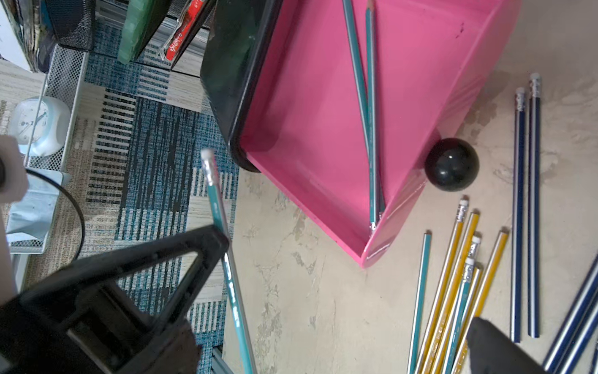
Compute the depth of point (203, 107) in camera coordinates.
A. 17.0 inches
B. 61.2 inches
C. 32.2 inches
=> C
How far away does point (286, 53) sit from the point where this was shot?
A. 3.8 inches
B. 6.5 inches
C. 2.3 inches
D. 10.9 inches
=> D
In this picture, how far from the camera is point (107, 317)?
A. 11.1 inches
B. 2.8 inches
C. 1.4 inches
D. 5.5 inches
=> D
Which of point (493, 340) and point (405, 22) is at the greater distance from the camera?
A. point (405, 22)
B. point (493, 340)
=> A
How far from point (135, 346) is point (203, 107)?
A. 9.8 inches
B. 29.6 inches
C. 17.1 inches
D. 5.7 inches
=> B
